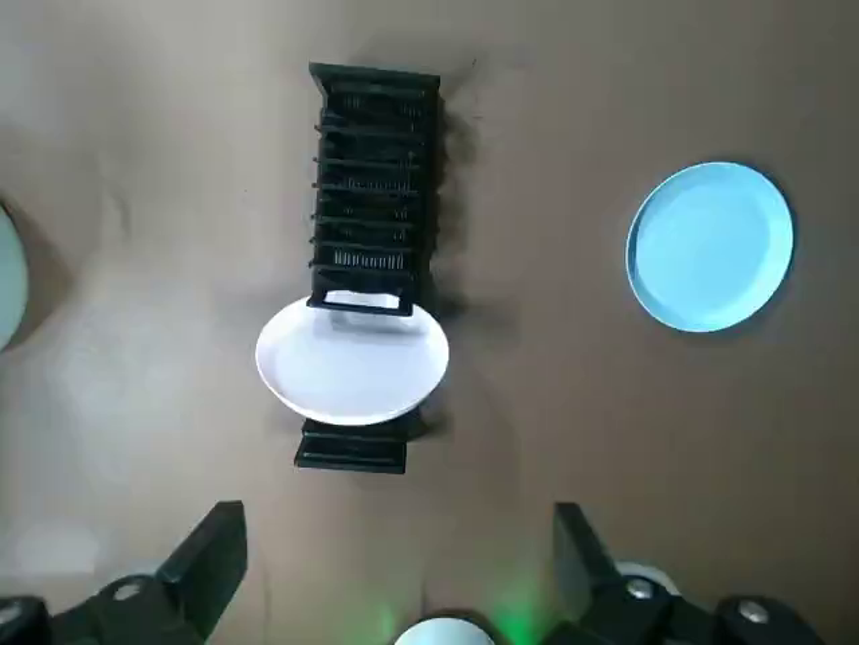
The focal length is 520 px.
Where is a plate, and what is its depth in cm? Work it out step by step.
Pixel: (712, 234)
Endpoints: (710, 163), (710, 331)
Span in pixels = 331 − 163 = 168 px
Actual span ≈ 18.6 cm
Depth = focal length × actual span / span in pixels = 520 × 18.6 / 168 = 57.6 cm
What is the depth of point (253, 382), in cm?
61.0
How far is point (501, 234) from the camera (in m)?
0.576
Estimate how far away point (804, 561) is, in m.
0.680
